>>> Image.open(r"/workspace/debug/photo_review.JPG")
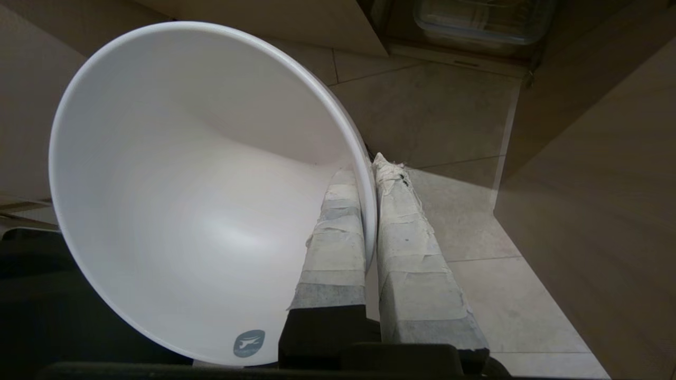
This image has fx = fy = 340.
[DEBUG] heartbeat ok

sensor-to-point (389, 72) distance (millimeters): 1137
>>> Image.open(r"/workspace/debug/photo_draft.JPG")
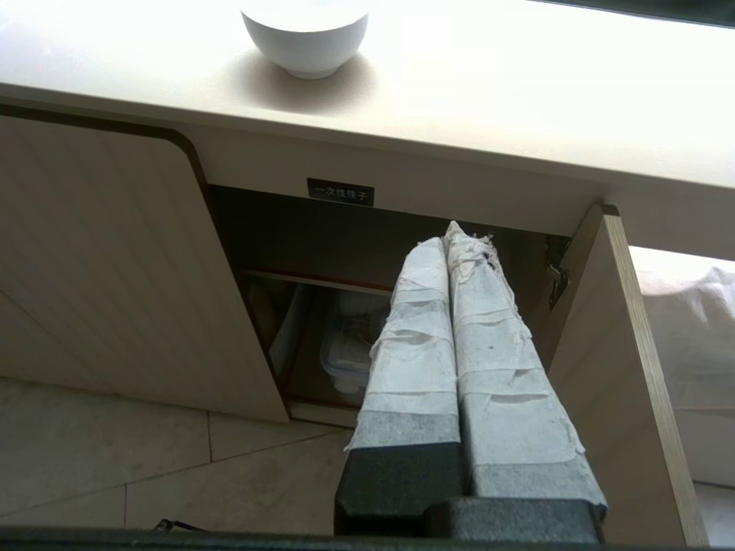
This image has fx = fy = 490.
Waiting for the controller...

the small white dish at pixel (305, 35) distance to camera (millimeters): 394
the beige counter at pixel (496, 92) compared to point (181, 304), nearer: beige counter at pixel (496, 92)
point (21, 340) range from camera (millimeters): 1003
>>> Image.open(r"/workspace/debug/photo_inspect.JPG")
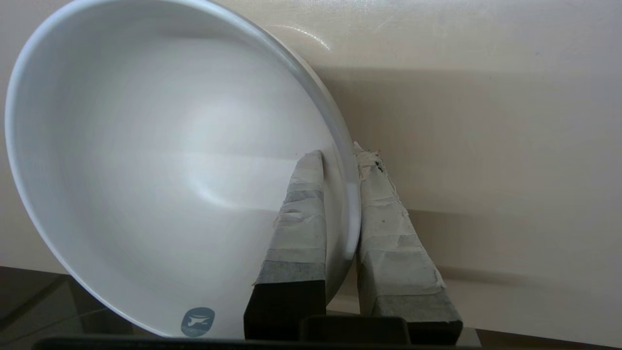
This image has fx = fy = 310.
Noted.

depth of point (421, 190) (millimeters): 171
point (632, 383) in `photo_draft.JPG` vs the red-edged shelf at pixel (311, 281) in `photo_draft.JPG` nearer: point (632, 383) in `photo_draft.JPG`
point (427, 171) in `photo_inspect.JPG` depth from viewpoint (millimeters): 169
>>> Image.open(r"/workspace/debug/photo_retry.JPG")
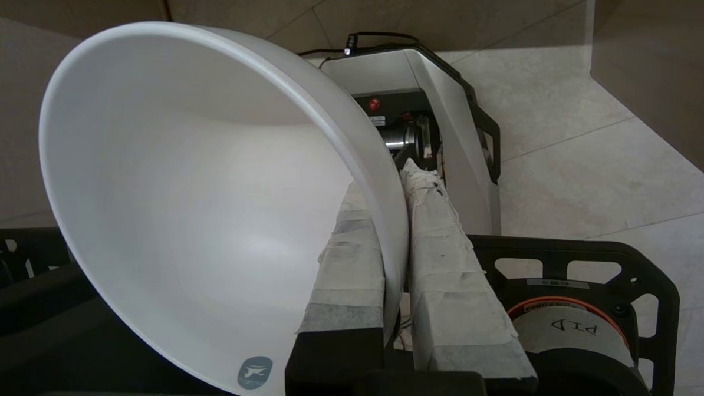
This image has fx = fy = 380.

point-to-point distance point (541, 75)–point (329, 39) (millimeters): 637
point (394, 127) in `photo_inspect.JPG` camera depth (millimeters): 161
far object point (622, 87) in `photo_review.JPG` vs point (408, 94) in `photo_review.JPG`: point (408, 94) in `photo_review.JPG`
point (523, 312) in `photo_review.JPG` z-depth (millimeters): 1151
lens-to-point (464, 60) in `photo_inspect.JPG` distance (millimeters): 142
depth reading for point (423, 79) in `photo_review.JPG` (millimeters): 1115
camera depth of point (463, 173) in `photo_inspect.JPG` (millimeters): 169
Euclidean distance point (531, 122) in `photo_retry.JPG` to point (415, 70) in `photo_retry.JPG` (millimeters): 429
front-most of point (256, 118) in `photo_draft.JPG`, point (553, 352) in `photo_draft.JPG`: point (256, 118) in `photo_draft.JPG`
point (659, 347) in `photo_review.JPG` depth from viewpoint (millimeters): 279
